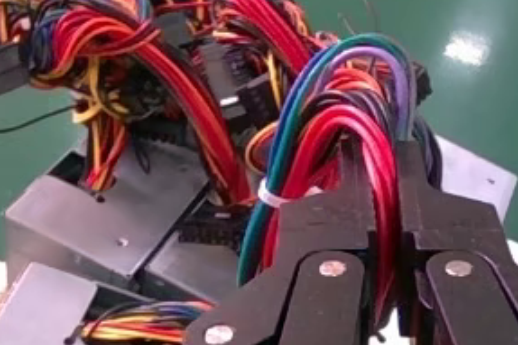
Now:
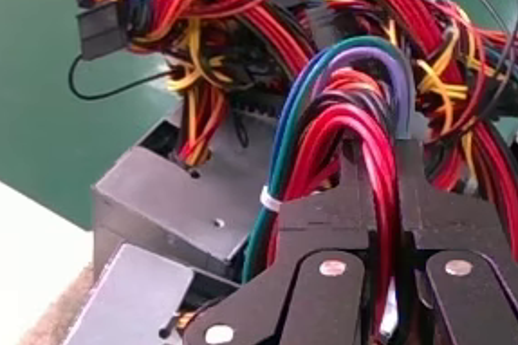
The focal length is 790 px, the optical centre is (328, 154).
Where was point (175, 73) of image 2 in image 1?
[79, 106]
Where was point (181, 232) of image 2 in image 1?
[86, 251]
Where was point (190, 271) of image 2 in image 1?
[94, 285]
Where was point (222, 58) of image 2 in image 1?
[119, 92]
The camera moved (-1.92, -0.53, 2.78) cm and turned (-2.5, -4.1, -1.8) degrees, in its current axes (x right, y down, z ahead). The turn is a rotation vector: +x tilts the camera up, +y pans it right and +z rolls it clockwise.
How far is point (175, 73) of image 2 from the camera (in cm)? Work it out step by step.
In image 1: (79, 106)
Lens distortion: small
With the camera's turn undone = (79, 106) rotated by (2.5, 4.1, 1.8) degrees = (141, 66)
Disparity in x = 141 − 175 = -34 px
Pixels from centre = 141 − 328 = -187 px
Depth = (focal length × move right − pixels from centre × move ahead) ÷ disparity = (790 × (-1.92) − (-187) × 2.78) ÷ (-34) = (-1516.8 − (-519.86)) ÷ (-34) = -996.94 ÷ (-34) = 29.3 cm
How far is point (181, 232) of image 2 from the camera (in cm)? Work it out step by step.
In image 1: (86, 251)
Lens distortion: small
With the camera's turn undone = (86, 251) rotated by (2.5, 4.1, 1.8) degrees = (145, 208)
Disparity in x = 145 − 181 = -36 px
Pixels from centre = 145 − 328 = -183 px
Depth = (focal length × move right − pixels from centre × move ahead) ÷ disparity = (790 × (-1.92) − (-183) × 2.78) ÷ (-36) = (-1516.8 − (-508.74)) ÷ (-36) = -1008.06 ÷ (-36) = 28.0 cm
